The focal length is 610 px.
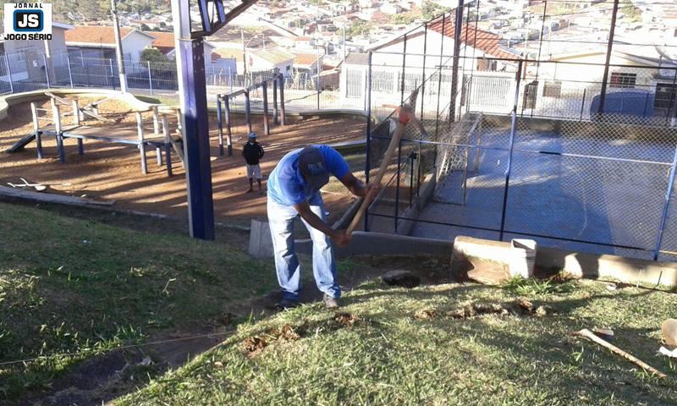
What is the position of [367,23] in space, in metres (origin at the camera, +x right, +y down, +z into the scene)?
(3.79, -23.35, 79.56)

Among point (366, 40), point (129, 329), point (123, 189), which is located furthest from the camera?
point (366, 40)

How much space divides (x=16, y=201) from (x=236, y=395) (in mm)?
9210

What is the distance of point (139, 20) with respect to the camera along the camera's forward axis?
76.9 m

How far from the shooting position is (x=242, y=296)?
587 cm

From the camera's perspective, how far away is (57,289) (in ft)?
15.9

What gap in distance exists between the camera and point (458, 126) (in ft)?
46.4

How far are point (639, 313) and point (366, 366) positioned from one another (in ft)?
12.3

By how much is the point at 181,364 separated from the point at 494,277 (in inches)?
180

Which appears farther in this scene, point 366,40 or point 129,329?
point 366,40

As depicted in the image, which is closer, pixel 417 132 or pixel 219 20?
pixel 219 20

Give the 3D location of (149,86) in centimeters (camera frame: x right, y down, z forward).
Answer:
(-932, -573, 3019)

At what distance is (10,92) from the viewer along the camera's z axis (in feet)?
80.5

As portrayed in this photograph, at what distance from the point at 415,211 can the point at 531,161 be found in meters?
4.91

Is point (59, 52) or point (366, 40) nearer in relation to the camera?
point (59, 52)

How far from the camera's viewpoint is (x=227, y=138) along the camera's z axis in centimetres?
1659

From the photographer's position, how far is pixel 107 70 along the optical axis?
29.9 meters

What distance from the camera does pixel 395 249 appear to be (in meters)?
8.88

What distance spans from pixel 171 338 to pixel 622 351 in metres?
3.55

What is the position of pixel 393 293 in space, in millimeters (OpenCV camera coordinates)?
(552, 897, 6098)

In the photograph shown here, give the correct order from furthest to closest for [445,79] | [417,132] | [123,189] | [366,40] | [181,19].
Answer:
[366,40], [445,79], [417,132], [123,189], [181,19]

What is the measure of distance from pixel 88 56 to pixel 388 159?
36.9 meters

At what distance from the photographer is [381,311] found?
16.9 ft
